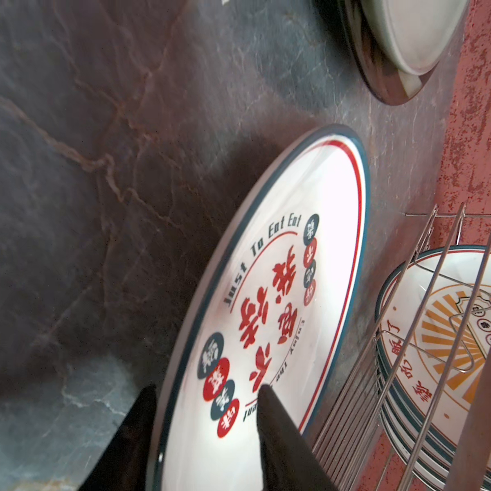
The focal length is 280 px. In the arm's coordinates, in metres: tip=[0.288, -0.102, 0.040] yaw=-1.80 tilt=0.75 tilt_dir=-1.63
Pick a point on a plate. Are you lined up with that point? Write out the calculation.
Plate: at (263, 331)
Spot straight below the gripper: (152, 353)
Error right in the picture ≈ 0.059 m
Error up in the picture ≈ -0.012 m (measured in the arm's xy plane; from this camera angle, the point appears above the landing spot)
Picture right, in the arm's axes = (cos(yaw), sin(yaw)) = (cos(-1.80), sin(-1.80)) = (-0.227, -0.974)
Picture up, in the arm's axes = (-sin(yaw), cos(yaw)) = (0.974, -0.227)
Move = error right * picture right + error up * picture up = 0.059 * (-0.227, -0.974) + (-0.012) * (0.974, -0.227) = (-0.025, -0.055) m
Goal = tip + move = (0.288, -0.102) + (-0.025, -0.055) = (0.263, -0.157) m
Length of the move = sqrt((-0.025)^2 + (-0.055)^2) = 0.060 m
Lined up (within 0.02 m)? 0.060 >= 0.02, so no
